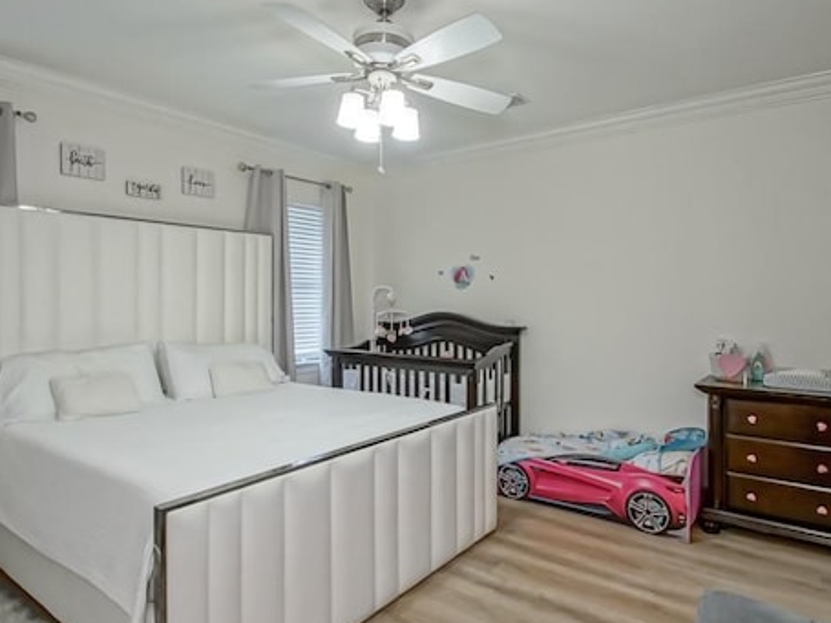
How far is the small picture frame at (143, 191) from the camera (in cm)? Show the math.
Endpoints: (124, 188), (162, 192)
Real size: about 24.9 cm
Apparent size = sqrt((162 - 124)^2 + (192 - 188)^2) = 38 px
Focal length: about 550 px
Depth = focal length * real size / apparent size = 550 * 24.9 / 38 = 360.4 cm
